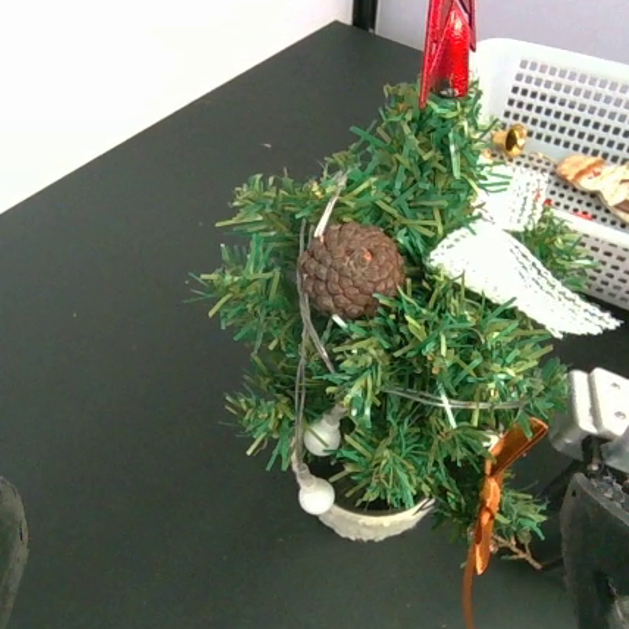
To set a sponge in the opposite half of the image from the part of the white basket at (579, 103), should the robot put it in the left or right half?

Left

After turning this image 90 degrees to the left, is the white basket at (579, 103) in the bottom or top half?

Top

